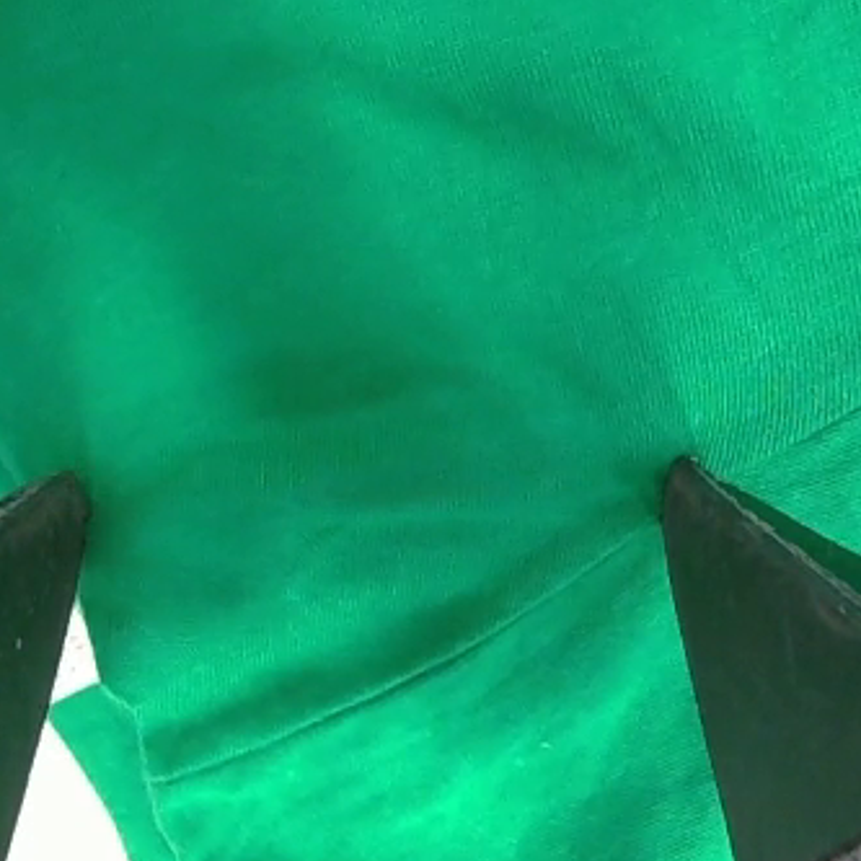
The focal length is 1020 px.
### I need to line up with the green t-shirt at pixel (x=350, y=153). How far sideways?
Left: 0.2 cm.

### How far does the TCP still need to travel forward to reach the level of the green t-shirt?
About 2.3 cm.

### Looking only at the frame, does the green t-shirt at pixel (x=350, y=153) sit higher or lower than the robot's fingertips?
Higher.

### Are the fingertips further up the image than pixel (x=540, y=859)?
Yes.

